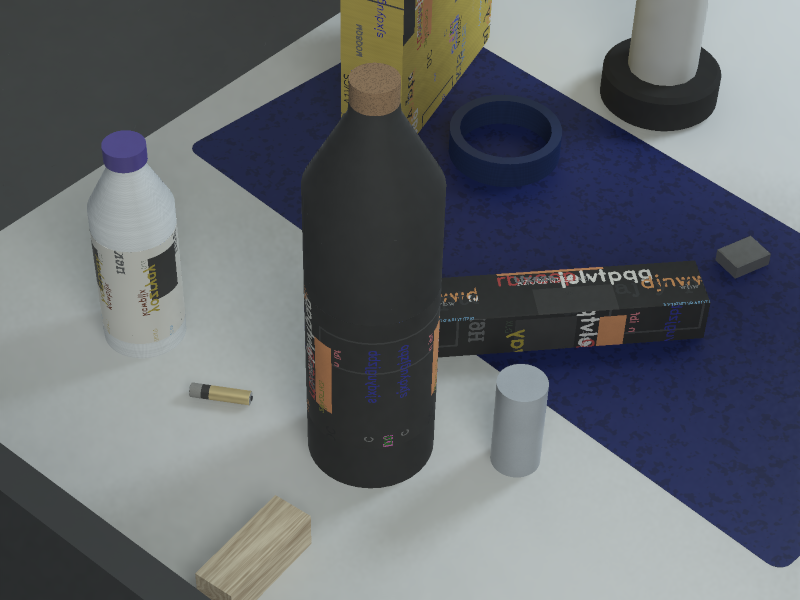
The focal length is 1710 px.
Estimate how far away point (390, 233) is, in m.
1.00
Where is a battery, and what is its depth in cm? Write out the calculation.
Pixel: (220, 393)
Edges: (189, 389), (252, 398)
Span in pixels = sqrt((252 - 189)^2 + (398 - 389)^2) = 64 px
True span: about 4.6 cm
Depth = focal length * true span / span in pixels = 1710 * 4.6 / 64 = 122.9 cm
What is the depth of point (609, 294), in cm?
124.9
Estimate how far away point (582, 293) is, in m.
1.25
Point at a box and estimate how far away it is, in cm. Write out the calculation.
Pixel: (572, 308)
Edges: (570, 269), (575, 346)
Span in pixels = sqrt((575 - 570)^2 + (346 - 269)^2) = 77 px
True span: about 5.7 cm
Depth = focal length * true span / span in pixels = 1710 * 5.7 / 77 = 126.6 cm
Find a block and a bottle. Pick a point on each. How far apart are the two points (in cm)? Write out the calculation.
Block: at (743, 257), depth: about 131.9 cm
Bottle: at (136, 251), depth: about 117.4 cm
Difference in the image plane: about 44.7 cm
Depth difference = 131.9 - 117.4 = 14.5 cm
Distance = sqrt(difference in the image plane^2 + depth difference^2) = sqrt(44.7^2 + 14.5^2) = 47.0 cm
